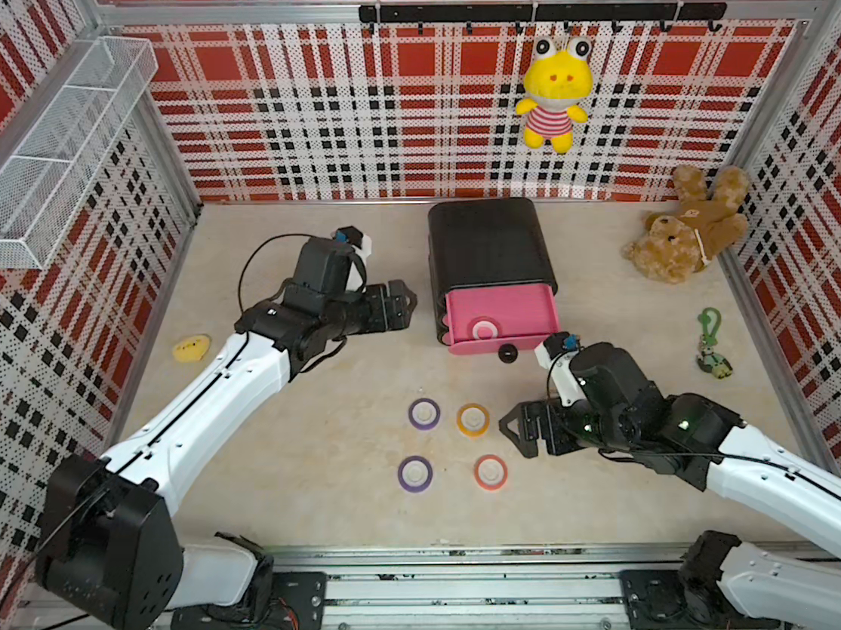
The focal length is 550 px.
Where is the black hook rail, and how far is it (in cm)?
(371, 16), 90.3 cm
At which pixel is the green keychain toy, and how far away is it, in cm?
(711, 316), 105.0 cm
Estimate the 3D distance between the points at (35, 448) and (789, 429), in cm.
117.4
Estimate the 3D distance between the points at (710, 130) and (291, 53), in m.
0.846
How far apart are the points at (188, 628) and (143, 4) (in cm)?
93.8
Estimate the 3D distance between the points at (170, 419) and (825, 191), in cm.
104.0
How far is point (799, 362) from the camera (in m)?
1.009
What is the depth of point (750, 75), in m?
1.035
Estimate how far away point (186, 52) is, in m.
0.994
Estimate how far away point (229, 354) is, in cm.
53.9
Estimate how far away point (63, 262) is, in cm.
85.6
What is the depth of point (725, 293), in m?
1.094
